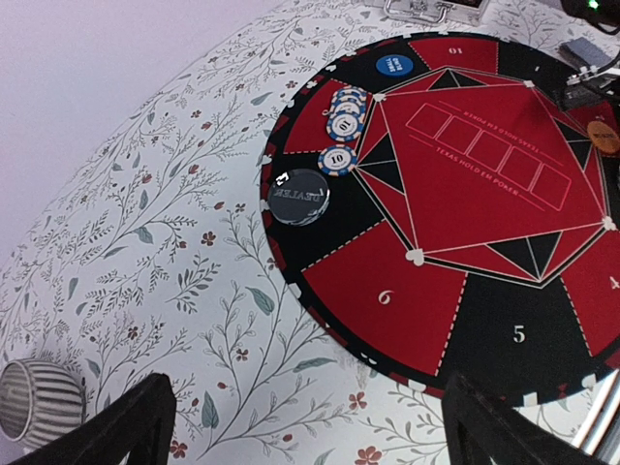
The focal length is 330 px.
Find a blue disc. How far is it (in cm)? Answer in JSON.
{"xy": [393, 65], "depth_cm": 38.6}
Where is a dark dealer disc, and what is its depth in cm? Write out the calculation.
Pixel: (298, 197)
Endpoints: (270, 190), (328, 204)
Span in pixels = sqrt((328 - 270)**2 + (204 - 190)**2) = 60 px
Actual span ~ 6.0 cm
Distance from the camera = focal length * actual span / span in pixels = 330 * 6.0 / 60 = 33.0 cm
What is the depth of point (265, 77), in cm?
43.8
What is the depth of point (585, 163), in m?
0.26
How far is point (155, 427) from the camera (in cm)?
8.0
